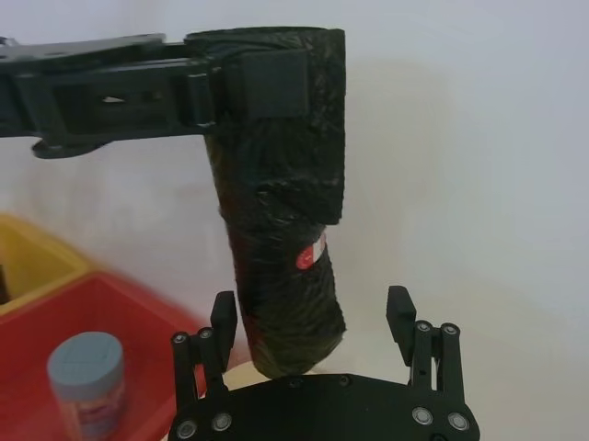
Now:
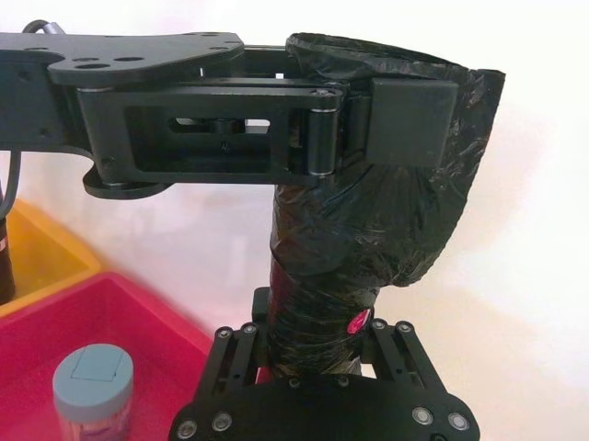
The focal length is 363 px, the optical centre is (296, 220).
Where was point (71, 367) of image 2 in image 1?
[64, 353]
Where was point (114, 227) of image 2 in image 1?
[97, 229]
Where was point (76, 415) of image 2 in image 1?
[72, 394]
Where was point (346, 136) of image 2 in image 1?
[226, 98]
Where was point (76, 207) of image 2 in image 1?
[61, 215]
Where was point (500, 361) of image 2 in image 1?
[445, 306]
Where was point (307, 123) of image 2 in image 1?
[189, 87]
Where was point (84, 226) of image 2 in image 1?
[69, 232]
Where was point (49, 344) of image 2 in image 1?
[45, 342]
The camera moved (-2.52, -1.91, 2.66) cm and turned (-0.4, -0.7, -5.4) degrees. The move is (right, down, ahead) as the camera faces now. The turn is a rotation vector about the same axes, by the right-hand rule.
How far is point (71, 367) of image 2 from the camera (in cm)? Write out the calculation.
In image 1: (64, 353)
Lens distortion: small
Corrected for the turn = (64, 353) rotated by (0.4, 0.7, 5.4) degrees = (60, 327)
Shift in y = 327 - 367 = -40 px
Pixels from centre = 327 - 220 = 107 px
Depth = (focal length * move down - pixels from centre * move ahead) / shift = (363 * (-1.91) - 107 * 2.66) / (-40) = (-693.33 - 284.62) / (-40) = -977.95 / (-40) = 24.4 cm
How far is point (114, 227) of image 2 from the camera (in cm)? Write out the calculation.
In image 1: (97, 229)
Lens distortion: small
Corrected for the turn = (97, 229) rotated by (0.4, 0.7, 5.4) degrees = (103, 208)
Shift in y = 208 - 227 = -19 px
Pixels from centre = 208 - 220 = -12 px
Depth = (focal length * move down - pixels from centre * move ahead) / shift = (363 * (-1.91) - (-12) * 2.66) / (-19) = (-693.33 - (-31.92)) / (-19) = -661.41 / (-19) = 34.8 cm
